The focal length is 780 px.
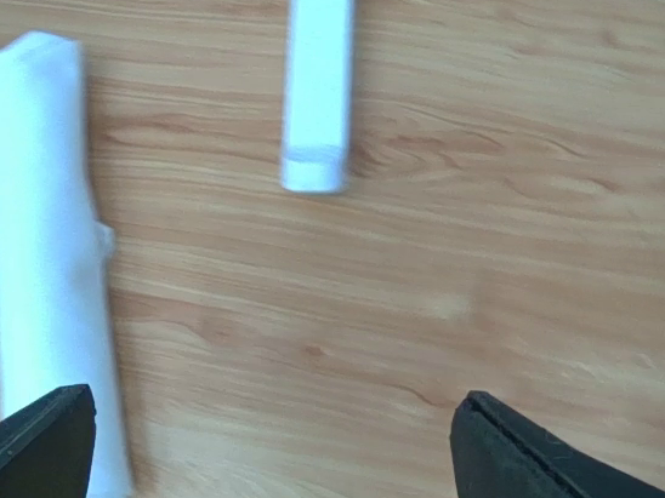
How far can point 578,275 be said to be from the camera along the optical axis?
0.366 m

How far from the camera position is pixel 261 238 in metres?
0.391

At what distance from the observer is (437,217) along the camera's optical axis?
0.384 metres

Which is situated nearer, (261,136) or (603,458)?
(603,458)

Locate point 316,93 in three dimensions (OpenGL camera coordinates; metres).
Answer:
(-0.009, 0.075, -0.391)

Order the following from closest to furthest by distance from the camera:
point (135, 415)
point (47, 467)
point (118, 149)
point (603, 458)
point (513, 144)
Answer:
point (47, 467)
point (603, 458)
point (135, 415)
point (513, 144)
point (118, 149)

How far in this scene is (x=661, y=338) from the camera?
35.2cm

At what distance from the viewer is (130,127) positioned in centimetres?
42.2

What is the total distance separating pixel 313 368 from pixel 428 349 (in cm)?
5.4

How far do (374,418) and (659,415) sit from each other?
122 millimetres

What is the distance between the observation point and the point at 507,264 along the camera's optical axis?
0.372m

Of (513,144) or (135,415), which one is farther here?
(513,144)

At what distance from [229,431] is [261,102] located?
0.173 metres

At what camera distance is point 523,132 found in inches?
15.48

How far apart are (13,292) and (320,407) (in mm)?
169

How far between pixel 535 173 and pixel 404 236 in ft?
0.226

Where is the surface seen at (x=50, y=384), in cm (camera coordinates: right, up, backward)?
(-13.9, -6.7, -37.1)

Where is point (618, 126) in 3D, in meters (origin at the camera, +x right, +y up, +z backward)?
(0.135, 0.057, -0.389)

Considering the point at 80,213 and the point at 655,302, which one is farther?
the point at 80,213

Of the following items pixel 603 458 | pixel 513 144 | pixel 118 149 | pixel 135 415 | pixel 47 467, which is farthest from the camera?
pixel 118 149

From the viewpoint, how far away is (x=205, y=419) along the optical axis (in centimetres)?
36.3

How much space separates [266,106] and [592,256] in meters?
0.179

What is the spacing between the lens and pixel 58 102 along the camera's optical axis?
0.417 meters
